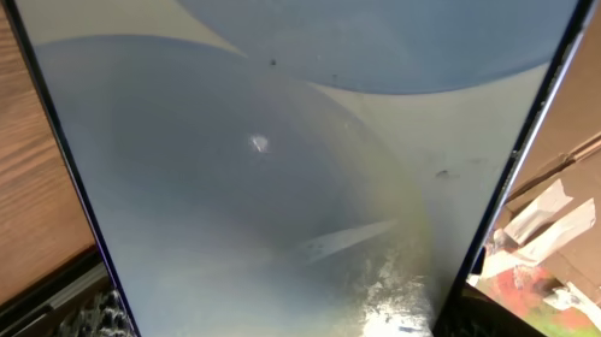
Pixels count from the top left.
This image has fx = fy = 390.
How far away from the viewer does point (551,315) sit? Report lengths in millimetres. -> Point (551,315) lies at roughly 982 millimeters from the camera.
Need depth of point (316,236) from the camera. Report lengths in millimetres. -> The distance between the lens and point (316,236) is 72 millimeters.
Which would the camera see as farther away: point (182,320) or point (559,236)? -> Of point (182,320) and point (559,236), the one with the larger depth is point (559,236).
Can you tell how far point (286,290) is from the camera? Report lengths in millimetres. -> The camera is separated from point (286,290) by 81 millimeters.
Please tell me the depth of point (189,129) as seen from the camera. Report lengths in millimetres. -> In camera coordinates, point (189,129) has a depth of 60 millimeters.
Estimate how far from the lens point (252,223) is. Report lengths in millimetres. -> The distance from the camera to point (252,223) is 70 millimeters.
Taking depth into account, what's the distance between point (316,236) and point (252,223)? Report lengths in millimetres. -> The distance from point (316,236) to point (252,223) is 12 millimeters.
